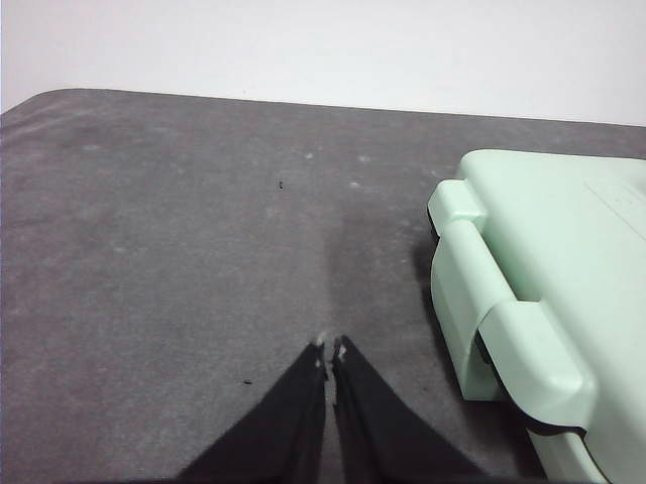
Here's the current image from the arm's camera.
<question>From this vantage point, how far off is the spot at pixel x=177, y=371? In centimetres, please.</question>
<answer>26.9</answer>
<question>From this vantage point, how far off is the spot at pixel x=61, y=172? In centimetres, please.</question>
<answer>45.8</answer>
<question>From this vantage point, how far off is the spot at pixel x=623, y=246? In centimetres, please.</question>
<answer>23.8</answer>
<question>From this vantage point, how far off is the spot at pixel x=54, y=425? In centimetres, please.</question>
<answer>23.6</answer>
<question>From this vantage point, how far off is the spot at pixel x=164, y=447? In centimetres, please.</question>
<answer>23.1</answer>
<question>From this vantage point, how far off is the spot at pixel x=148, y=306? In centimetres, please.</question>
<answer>31.1</answer>
